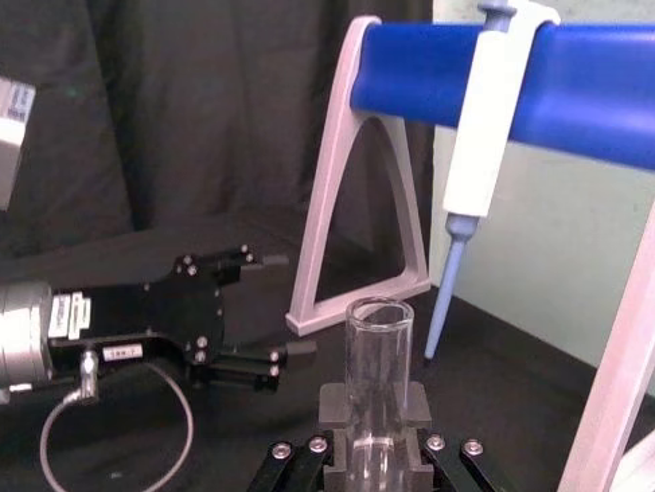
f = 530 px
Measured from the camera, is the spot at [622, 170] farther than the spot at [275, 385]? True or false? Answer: true
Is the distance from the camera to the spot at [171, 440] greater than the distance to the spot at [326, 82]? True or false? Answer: false
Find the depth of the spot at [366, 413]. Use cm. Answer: 14.3 cm
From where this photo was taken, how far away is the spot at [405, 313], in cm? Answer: 14.4 cm
